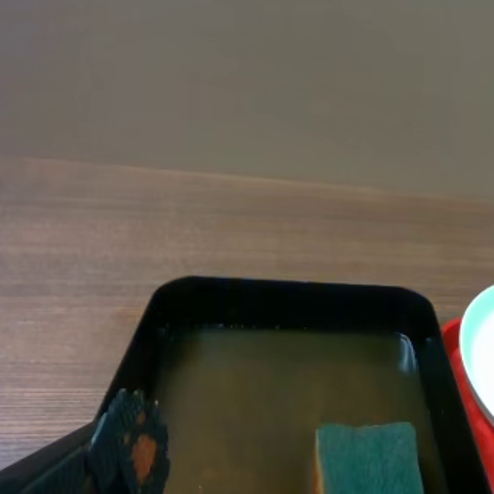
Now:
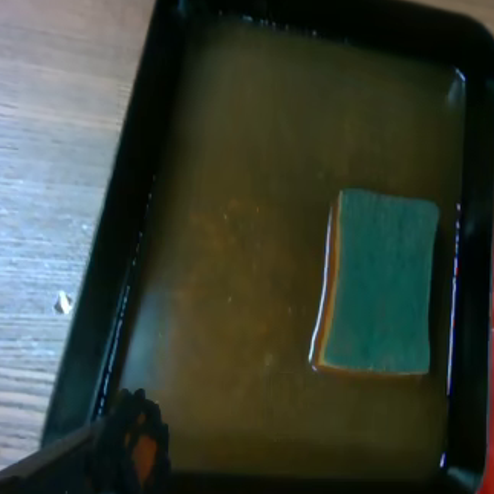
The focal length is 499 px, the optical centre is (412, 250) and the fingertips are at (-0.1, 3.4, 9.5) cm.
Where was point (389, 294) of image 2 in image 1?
out of view
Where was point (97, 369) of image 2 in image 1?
out of view
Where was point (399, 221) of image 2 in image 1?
[379, 444]
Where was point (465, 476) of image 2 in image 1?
out of view
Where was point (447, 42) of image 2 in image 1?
[388, 312]
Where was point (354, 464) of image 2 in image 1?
out of view
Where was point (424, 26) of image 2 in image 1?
[367, 303]
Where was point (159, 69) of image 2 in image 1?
[139, 369]
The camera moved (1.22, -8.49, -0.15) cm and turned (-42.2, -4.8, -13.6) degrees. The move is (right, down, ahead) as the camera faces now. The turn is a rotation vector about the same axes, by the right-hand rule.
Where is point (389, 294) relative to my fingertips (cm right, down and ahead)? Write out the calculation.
Same point in image 1: out of view, so can't triangulate
Depth ≈ 24.7 cm
Right of the camera = (x − centre x) × depth / focal length = (389 − 412) × 24.7 / 499 = -1.1 cm
Down from the camera = (y − centre y) × depth / focal length = (294 − 250) × 24.7 / 499 = 2.2 cm
Offset = (right, down, depth) − fingertips = (-1.1, 2.2, 24.7) − (-0.1, 3.4, 9.5) = (-1.0, -1.2, 15.2) cm
Would the fingertips close on that exact spot? no
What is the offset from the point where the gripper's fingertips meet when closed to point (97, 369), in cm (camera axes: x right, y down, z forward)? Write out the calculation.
Same point in image 1: out of view, so can't triangulate
Depth ≈ 22.5 cm
Right of the camera ≈ -14.4 cm
Down from the camera ≈ 5.4 cm
Offset = (right, down, depth) − fingertips = (-14.4, 5.4, 22.5) − (-0.1, 3.4, 9.5) = (-14.3, 2.0, 13.0) cm
Would the fingertips close on that exact spot? no
